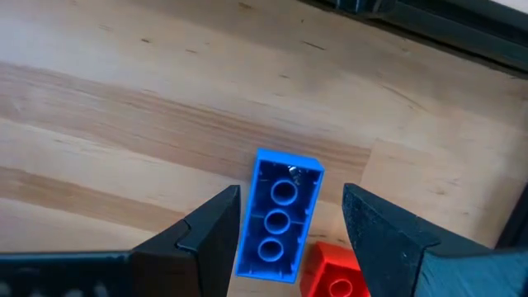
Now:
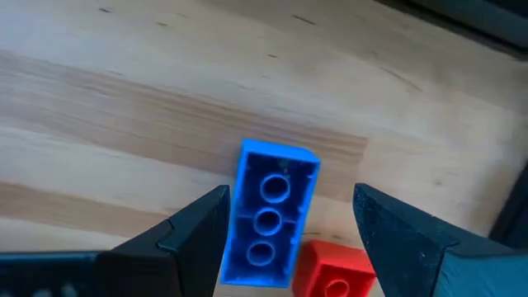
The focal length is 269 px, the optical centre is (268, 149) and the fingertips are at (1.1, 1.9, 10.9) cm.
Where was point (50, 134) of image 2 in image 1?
[98, 142]
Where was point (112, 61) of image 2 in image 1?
[149, 81]
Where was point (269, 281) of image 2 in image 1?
[278, 276]
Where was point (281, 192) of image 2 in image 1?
[290, 196]
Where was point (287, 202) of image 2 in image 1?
[294, 205]
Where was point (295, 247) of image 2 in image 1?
[302, 246]
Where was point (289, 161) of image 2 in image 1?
[297, 168]
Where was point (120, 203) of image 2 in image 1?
[153, 202]
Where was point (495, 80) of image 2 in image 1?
[494, 97]
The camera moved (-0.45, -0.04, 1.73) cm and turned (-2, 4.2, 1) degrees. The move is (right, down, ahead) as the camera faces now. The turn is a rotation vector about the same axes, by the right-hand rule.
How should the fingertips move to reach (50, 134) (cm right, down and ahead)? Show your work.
Match in image 1: (98, 142)
Lens distortion: small
Without the rotation = (98, 142) rotated by (2, -4.2, -1) degrees = (69, 135)
Parallax in x = 69 - 50 = 19 px
Pixels from centre = 69 - 268 = -199 px
Depth = (focal length × move right - pixels from centre × move ahead) / parallax = (269 × (-0.45) - (-199) × 1.73) / 19 = (-121.05 - (-344.27)) / 19 = 223.22 / 19 = 11.7 cm
Right of the camera = (x - centre x) × depth / focal length = (50 - 268) × 11.7 / 269 = -9.5 cm
Down from the camera = (y - centre y) × depth / focal length = (134 - 149) × 11.7 / 269 = -0.7 cm
Offset = (right, down, depth) - fingertips = (-9.5, -0.7, 11.7) - (1.1, 1.9, 10.9) = (-10.6, -2.6, 0.8) cm
Between the fingers? no
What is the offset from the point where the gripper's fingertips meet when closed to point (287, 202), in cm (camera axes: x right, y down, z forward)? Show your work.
Match in image 1: (294, 205)
Lens distortion: small
Without the rotation = (294, 205) rotated by (2, -4.2, -1) degrees = (275, 195)
Parallax in x = 275 - 287 = -12 px
Pixels from centre = 275 - 268 = 7 px
Depth = (focal length × move right - pixels from centre × move ahead) / parallax = (269 × (-0.45) - 7 × 1.73) / (-12) = (-121.05 - 12.11) / (-12) = -133.16 / (-12) = 11.1 cm
Right of the camera = (x - centre x) × depth / focal length = (287 - 268) × 11.1 / 269 = 0.8 cm
Down from the camera = (y - centre y) × depth / focal length = (202 - 149) × 11.1 / 269 = 2.2 cm
Offset = (right, down, depth) - fingertips = (0.8, 2.2, 11.1) - (1.1, 1.9, 10.9) = (-0.3, 0.3, 0.2) cm
Between the fingers? yes
